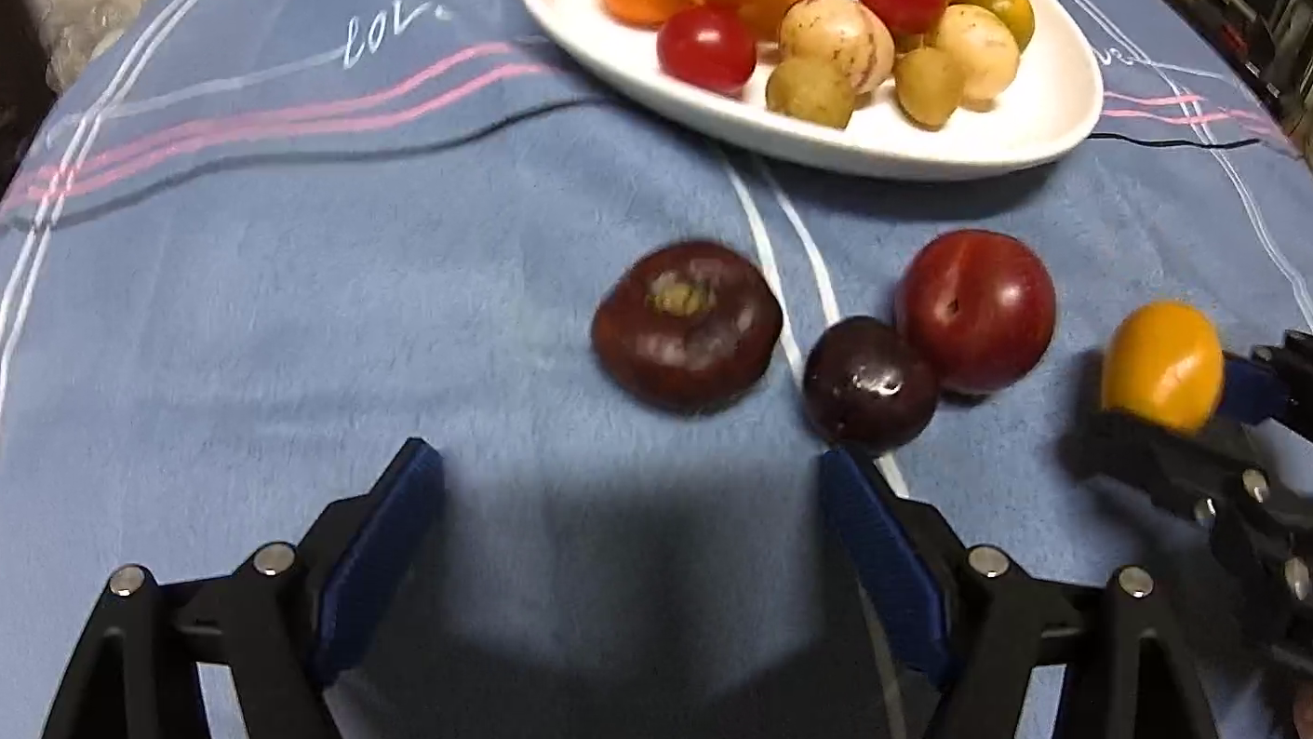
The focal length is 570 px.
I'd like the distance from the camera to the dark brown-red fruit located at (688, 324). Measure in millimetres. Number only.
121
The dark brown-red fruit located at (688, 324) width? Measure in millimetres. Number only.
39
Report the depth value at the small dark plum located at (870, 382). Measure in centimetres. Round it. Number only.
11
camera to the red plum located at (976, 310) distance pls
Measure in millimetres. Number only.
108
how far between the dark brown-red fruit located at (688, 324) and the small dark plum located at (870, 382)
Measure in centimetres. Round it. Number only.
4
